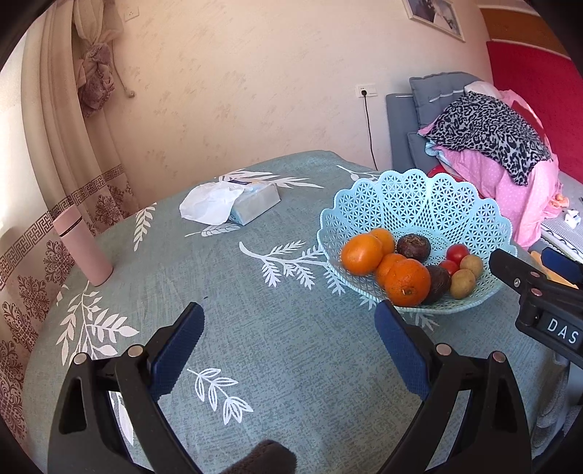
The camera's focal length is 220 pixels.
- the spot at (x=201, y=134) camera depth: 101 centimetres
- the spot at (x=408, y=266) distance from viewpoint: 15 centimetres
- the spot at (x=318, y=68) camera distance: 103 centimetres
